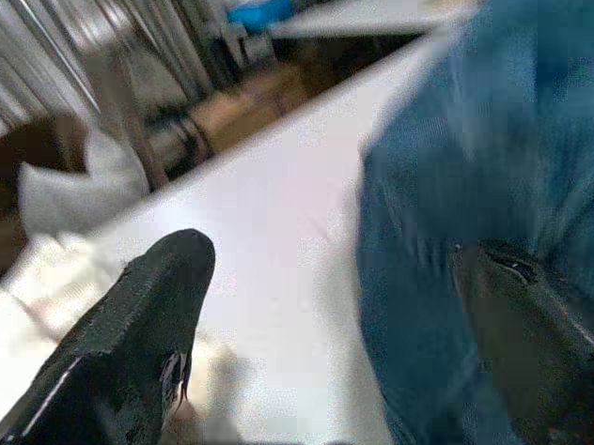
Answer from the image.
pixel 488,262 depth:
0.083 m
pixel 284,240 to pixel 136,333 depth separation:
0.290 m
pixel 507,389 depth value:
0.079 m
estimated depth of pixel 238,418:
0.234 m
sensor-to-pixel 260,428 distance:
0.223 m
pixel 315,386 depth value:
0.231 m
